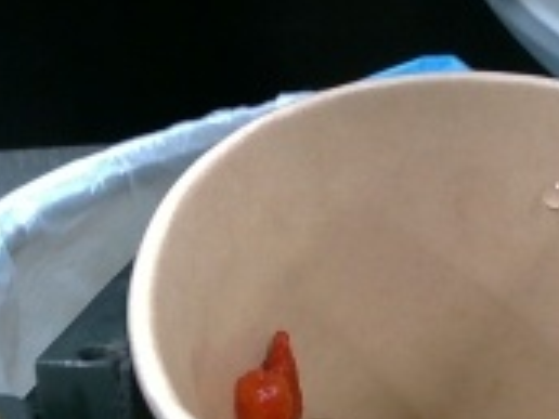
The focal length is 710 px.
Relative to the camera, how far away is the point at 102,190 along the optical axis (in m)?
0.20

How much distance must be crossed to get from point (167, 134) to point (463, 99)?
121mm

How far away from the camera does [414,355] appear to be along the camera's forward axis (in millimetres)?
144

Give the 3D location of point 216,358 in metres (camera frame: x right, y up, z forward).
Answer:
(-0.008, -0.019, 0.092)

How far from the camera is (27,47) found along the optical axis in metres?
1.04

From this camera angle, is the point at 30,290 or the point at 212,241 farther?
the point at 30,290

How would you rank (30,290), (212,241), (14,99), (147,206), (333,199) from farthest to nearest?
1. (14,99)
2. (147,206)
3. (30,290)
4. (333,199)
5. (212,241)

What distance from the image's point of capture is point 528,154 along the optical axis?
10.7 centimetres

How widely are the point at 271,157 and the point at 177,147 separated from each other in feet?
0.38

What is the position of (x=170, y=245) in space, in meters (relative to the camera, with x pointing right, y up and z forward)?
(-0.012, -0.004, 0.082)

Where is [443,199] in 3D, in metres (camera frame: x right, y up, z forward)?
(0.028, 0.002, 0.119)

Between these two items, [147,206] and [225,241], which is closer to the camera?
[225,241]

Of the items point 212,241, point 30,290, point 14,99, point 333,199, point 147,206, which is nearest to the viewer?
point 212,241

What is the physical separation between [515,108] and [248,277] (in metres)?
0.05

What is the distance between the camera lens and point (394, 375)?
0.15m

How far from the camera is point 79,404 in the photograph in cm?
7.3

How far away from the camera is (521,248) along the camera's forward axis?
0.393ft

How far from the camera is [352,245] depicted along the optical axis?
4.78 inches

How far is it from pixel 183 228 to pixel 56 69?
1039 mm

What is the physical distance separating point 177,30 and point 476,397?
93.3 centimetres

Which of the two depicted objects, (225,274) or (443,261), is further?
(443,261)

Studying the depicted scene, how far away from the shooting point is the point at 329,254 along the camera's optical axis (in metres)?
0.12
